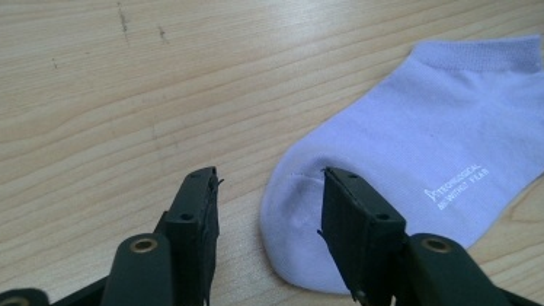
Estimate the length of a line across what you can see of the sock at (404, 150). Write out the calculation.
True size: about 8.3 cm
Edges: (362, 98), (477, 240)
Size in the image = sqrt((477 - 362)^2 + (240 - 98)^2) = 183 px
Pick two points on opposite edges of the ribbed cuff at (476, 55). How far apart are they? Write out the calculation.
True size: about 1.5 cm
Edges: (475, 41), (477, 69)
Size in the image = sqrt((477 - 475)^2 + (69 - 41)^2) = 28 px
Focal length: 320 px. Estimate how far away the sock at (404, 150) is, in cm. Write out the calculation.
Depth = focal length * true size / size in the image = 320 * 8.3 / 183 = 14.5 cm
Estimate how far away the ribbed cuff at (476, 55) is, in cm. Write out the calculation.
Depth = focal length * true size / size in the image = 320 * 1.5 / 28 = 17.1 cm
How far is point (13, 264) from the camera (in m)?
0.13
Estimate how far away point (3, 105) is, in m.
0.16
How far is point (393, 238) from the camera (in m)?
0.07
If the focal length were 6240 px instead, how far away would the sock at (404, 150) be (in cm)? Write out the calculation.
Depth = focal length * true size / size in the image = 6240 * 8.3 / 183 = 283.0 cm
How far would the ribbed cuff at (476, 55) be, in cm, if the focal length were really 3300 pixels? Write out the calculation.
Depth = focal length * true size / size in the image = 3300 * 1.5 / 28 = 176.8 cm
